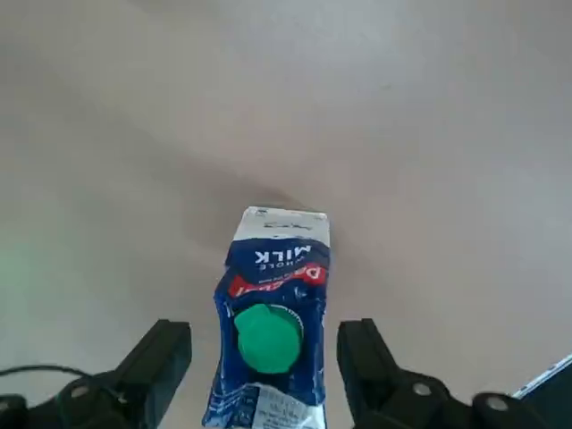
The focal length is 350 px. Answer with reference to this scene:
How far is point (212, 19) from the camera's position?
0.294 metres

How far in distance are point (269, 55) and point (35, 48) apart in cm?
21.0

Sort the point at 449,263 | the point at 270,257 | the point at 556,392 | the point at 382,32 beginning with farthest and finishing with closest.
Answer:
1. the point at 556,392
2. the point at 449,263
3. the point at 382,32
4. the point at 270,257

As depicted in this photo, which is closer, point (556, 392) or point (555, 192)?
point (555, 192)

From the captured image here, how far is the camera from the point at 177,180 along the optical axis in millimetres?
342

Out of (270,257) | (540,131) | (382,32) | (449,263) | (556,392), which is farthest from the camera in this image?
(556,392)

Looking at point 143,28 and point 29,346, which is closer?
point 143,28

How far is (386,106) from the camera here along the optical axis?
311 mm

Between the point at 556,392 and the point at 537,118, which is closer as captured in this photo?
the point at 537,118

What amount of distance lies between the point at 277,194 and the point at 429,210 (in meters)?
0.151

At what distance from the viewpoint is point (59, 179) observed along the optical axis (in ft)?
1.139

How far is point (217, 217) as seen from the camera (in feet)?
1.160

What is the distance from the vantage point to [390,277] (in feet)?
1.206

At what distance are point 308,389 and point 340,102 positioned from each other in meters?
0.239

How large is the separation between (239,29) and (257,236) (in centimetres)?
18.4

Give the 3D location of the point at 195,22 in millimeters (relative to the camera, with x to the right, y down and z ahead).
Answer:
(-80, -168, 295)

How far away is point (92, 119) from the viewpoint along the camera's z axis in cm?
32.6

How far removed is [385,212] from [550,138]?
0.530 ft

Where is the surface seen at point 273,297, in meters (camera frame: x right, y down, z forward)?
(-0.008, 0.040, 0.177)

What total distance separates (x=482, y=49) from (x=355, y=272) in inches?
9.23

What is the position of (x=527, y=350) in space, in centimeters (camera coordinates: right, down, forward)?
(27.2, 15.1, 39.0)

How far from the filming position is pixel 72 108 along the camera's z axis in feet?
1.061

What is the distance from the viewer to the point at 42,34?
30.3 cm
